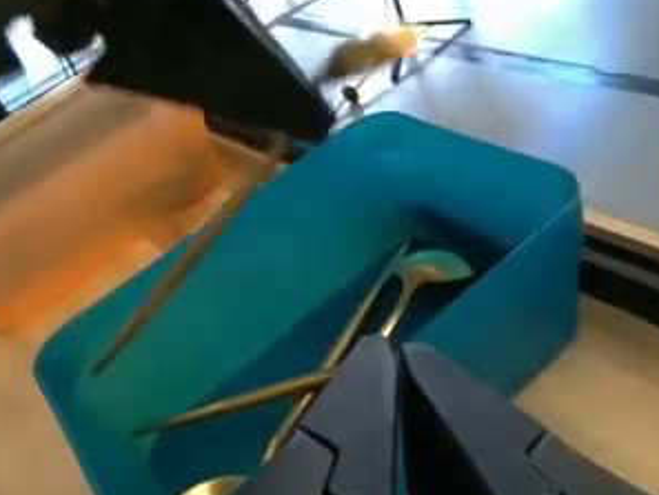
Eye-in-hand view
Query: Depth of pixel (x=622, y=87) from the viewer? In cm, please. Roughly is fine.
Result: 192 centimetres.
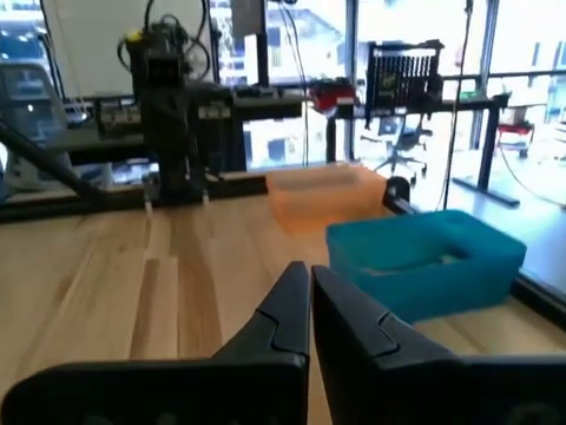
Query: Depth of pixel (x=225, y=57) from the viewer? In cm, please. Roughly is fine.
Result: 325 centimetres.
